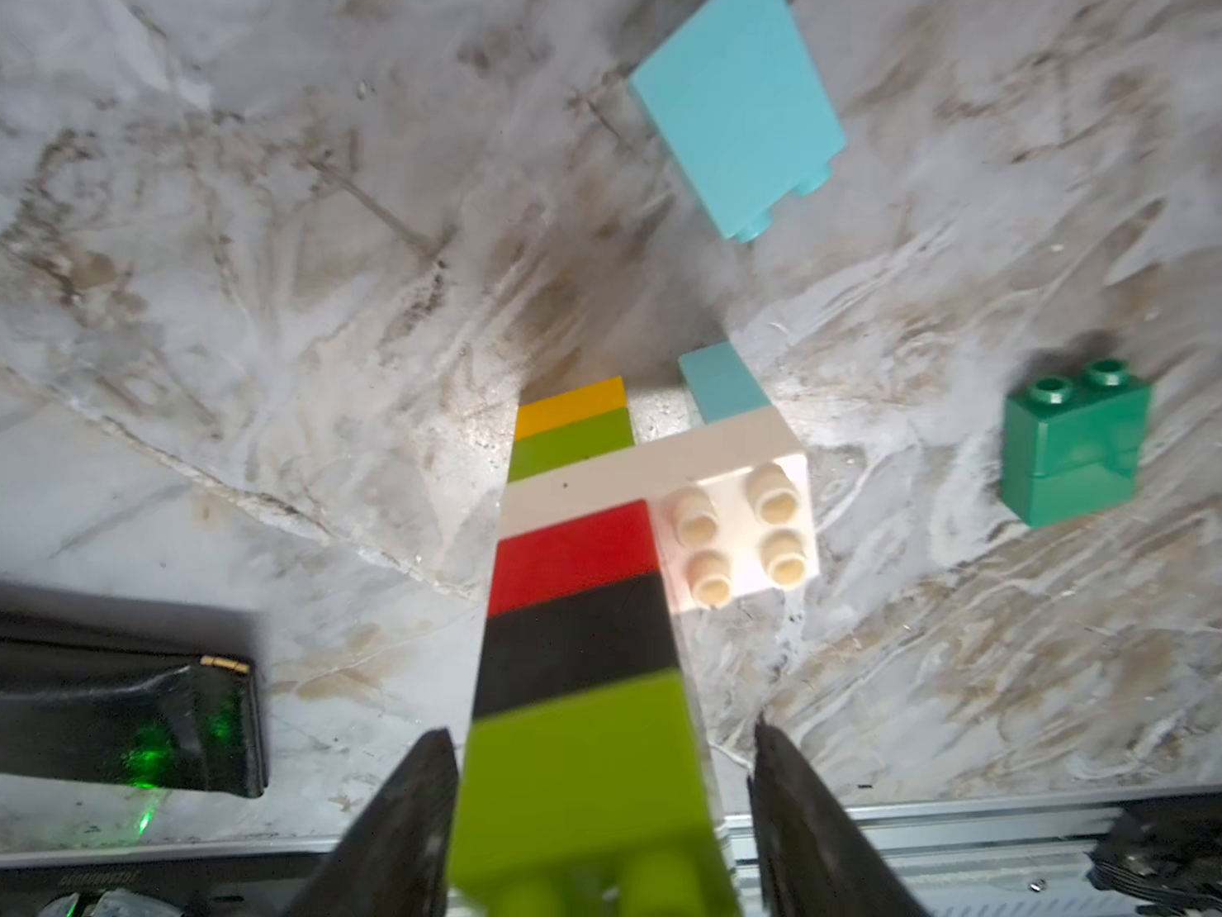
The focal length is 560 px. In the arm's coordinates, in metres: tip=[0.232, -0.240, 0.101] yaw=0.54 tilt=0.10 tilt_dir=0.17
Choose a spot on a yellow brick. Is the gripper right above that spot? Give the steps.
Yellow brick: at (595, 398)
Where the gripper would land: (579, 454)
Error right in the picture ~ 0.005 m
Error up in the picture ~ 0.024 m
Picture right, in the arm's axes = (cos(yaw), sin(yaw)) = (cos(0.54), sin(0.54)) = (0.858, 0.514)
Picture up, in the arm's axes = (-sin(yaw), cos(yaw)) = (-0.514, 0.858)
Move = error right * picture right + error up * picture up = 0.005 * (0.858, 0.514) + 0.024 * (-0.514, 0.858) = (-0.008, 0.023) m
Goal = tip + move = (0.232, -0.240) + (-0.008, 0.023) = (0.224, -0.217) m
Length of the move = sqrt((-0.008)**2 + 0.023**2) = 0.024 m
Lined up (within 0.02 m)? 0.024 >= 0.02, so no
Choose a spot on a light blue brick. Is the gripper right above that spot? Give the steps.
Light blue brick: at (727, 88)
Where the gripper would land: (579, 454)
Error right in the picture ~ 0.035 m
Error up in the picture ~ 0.095 m
Picture right, in the arm's axes = (cos(yaw), sin(yaw)) = (cos(0.54), sin(0.54)) = (0.858, 0.514)
Picture up, in the arm's axes = (-sin(yaw), cos(yaw)) = (-0.514, 0.858)
Move = error right * picture right + error up * picture up = 0.035 * (0.858, 0.514) + 0.095 * (-0.514, 0.858) = (-0.019, 0.100) m
Goal = tip + move = (0.232, -0.240) + (-0.019, 0.100) = (0.213, -0.140) m
Length of the move = sqrt((-0.019)**2 + 0.100**2) = 0.102 m
Lined up (within 0.02 m)? 0.102 >= 0.02, so no
